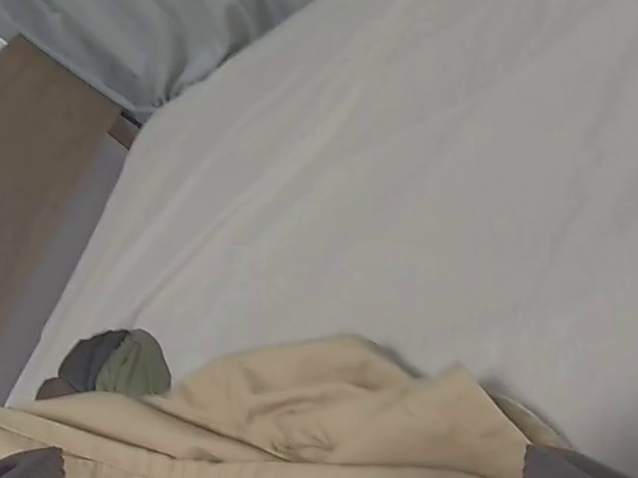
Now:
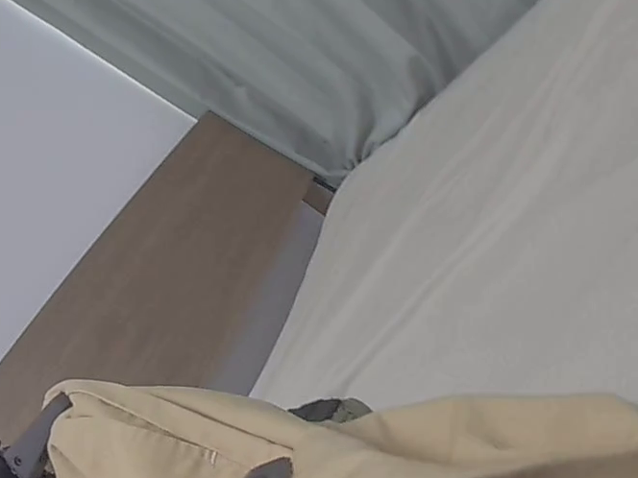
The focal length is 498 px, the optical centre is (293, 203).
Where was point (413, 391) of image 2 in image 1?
[193, 323]
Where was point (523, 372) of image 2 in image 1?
[285, 309]
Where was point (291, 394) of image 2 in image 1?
[84, 325]
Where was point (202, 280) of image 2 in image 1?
[0, 211]
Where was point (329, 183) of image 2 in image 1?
[135, 118]
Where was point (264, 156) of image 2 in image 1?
[73, 87]
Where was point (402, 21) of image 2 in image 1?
out of view
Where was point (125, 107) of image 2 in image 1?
out of view
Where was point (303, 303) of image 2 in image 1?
[100, 238]
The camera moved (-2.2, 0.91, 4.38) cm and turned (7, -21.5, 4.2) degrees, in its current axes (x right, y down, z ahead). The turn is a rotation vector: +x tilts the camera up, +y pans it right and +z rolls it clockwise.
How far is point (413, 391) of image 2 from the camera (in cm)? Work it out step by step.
Match in image 1: (193, 323)
Lens distortion: too large to triangulate
Estimated depth ~ 54.9 cm
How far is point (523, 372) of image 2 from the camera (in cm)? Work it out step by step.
Match in image 1: (285, 309)
Lens distortion: too large to triangulate
Estimated depth ~ 41.1 cm
